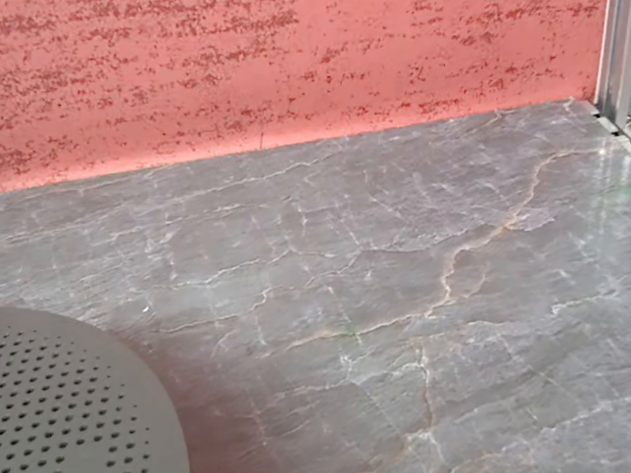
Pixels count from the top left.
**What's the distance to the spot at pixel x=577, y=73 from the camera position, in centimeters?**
The spot at pixel x=577, y=73 sits about 49.1 cm away.

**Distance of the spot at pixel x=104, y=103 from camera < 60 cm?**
yes

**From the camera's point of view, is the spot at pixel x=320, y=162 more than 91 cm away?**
no

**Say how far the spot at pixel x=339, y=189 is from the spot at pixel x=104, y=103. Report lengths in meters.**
Approximately 0.178 m.

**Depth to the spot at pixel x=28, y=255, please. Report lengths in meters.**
The depth is 0.395 m.

